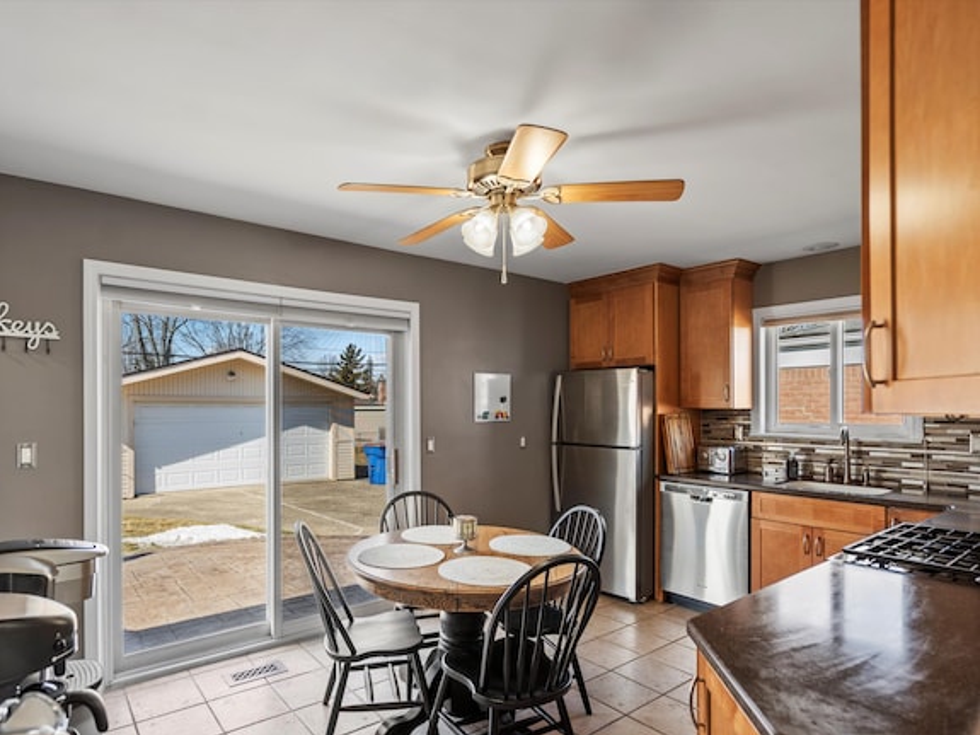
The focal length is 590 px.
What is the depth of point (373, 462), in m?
3.98
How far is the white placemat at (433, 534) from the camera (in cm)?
296.3
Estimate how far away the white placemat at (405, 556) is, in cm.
258.2
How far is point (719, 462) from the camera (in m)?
4.32
